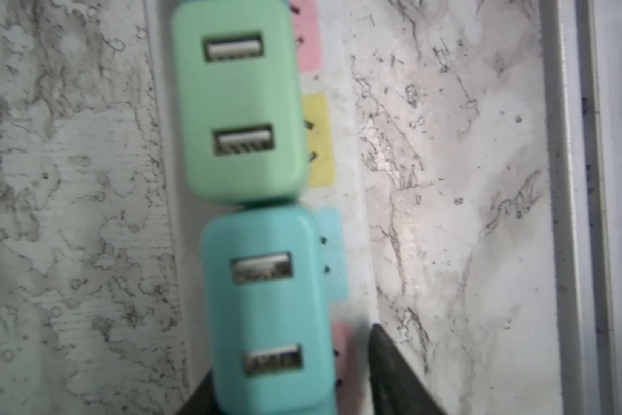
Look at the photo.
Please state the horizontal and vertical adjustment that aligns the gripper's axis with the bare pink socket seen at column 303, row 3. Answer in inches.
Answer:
The gripper should go 0.1in to the left and 4.2in up.
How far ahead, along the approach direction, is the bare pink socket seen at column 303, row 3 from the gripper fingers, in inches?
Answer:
About 2.3in, forward only.
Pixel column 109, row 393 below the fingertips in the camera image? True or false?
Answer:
True.
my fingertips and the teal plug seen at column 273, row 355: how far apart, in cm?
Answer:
Something like 4.5cm.
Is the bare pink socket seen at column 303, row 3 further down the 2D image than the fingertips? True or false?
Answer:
False.
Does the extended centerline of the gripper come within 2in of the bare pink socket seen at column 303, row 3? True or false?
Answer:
false
